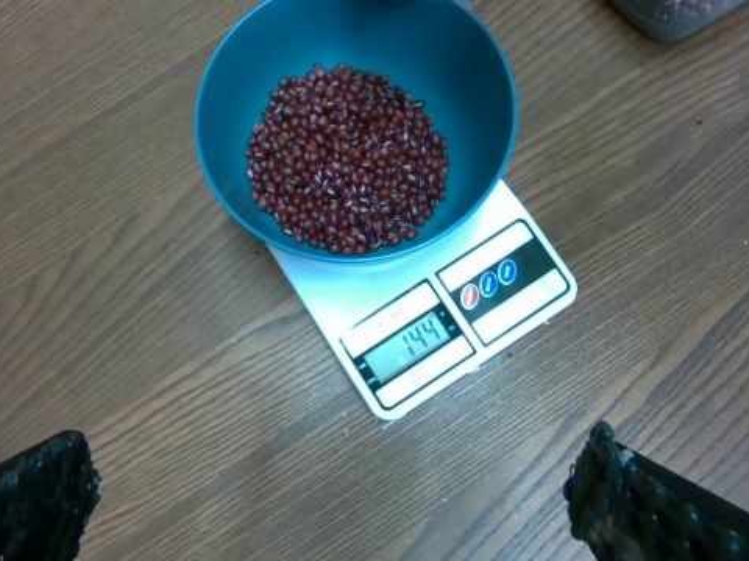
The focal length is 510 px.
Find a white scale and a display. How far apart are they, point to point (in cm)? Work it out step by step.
White scale: at (418, 314), depth ≈ 31.9 cm
Display: at (404, 349), depth ≈ 31.5 cm
Offset in the image plane ≈ 2.4 cm
Depth offset = 31.9 − 31.5 = 0.4 cm
Straight-line distance = √(offset in the image plane² + depth offset²) = √(2.4² + 0.4²) = 2.4 cm
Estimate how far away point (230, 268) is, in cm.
35.4
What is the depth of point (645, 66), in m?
0.367
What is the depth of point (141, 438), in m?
0.331
